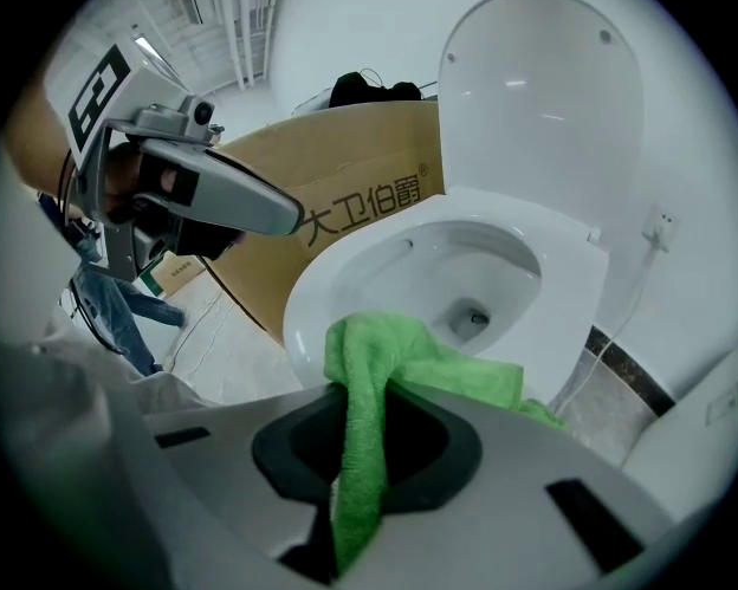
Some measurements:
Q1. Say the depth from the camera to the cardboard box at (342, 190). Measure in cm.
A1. Approximately 36.9cm

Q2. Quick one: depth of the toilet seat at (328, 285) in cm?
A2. Approximately 24.2cm

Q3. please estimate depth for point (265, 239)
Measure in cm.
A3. Approximately 34.8cm

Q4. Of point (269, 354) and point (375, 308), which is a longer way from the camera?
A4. Point (269, 354)

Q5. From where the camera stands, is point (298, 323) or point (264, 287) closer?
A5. Point (298, 323)

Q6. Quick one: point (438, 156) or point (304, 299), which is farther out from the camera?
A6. Point (438, 156)

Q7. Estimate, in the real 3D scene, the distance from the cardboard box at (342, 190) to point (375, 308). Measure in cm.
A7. Approximately 27.3cm

